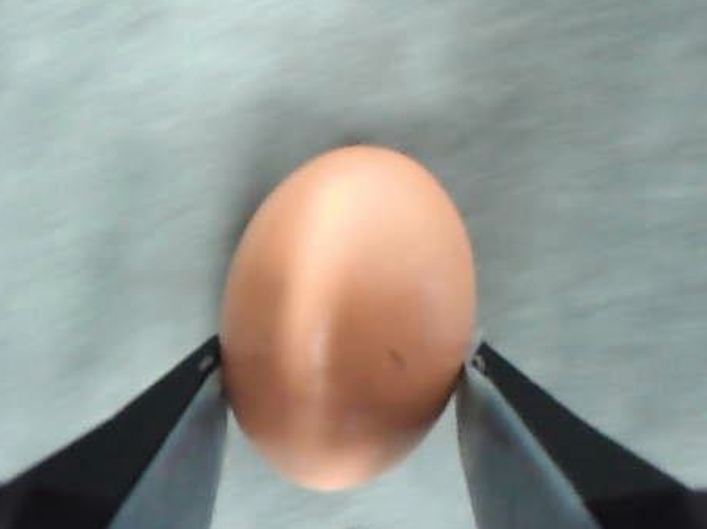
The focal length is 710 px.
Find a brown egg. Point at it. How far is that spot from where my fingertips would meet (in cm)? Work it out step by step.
Where the fingertips would meet: pixel (343, 354), depth: about 13.4 cm
Brown egg: pixel (348, 333), depth: about 10.3 cm
Forward = object depth - fingertip depth = 10.3 - 13.4 = -3.1 cm
Right of the fingertips: about 0.1 cm
Down from the fingertips: about -0.9 cm
Distance = sqrt(forward^2 + right^2 + down^2) = sqrt((-3.1)^2 + 0.1^2 + (-0.9)^2) = 3.2 cm
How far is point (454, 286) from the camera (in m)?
0.113
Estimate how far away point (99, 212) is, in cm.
15.1
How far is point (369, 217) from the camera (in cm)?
11.0
